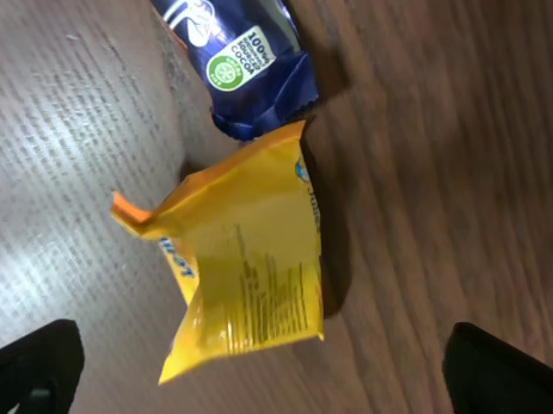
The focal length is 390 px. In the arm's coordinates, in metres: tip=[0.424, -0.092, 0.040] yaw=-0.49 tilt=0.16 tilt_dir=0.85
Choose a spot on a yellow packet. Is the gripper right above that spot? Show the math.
Yellow packet: at (234, 224)
Going straight down, the gripper lands at: (253, 295)
Error right in the image ≈ -0.005 m
Error up in the image ≈ 0.022 m
Image right, in the arm's axes = (cos(yaw), sin(yaw)) = (cos(-0.49), sin(-0.49)) = (0.882, -0.471)
Image up, in the arm's axes = (-sin(yaw), cos(yaw)) = (0.471, 0.882)
Move = error right · image right + error up · image up = -0.005 · (0.882, -0.471) + 0.022 · (0.471, 0.882) = (0.006, 0.022) m
Goal = tip + move = (0.424, -0.092) + (0.006, 0.022) = (0.430, -0.070) m
Distance to move = √(0.006² + 0.022²) = 0.023 m
Lined up (within 0.02 m)? 0.023 ≥ 0.02, so no
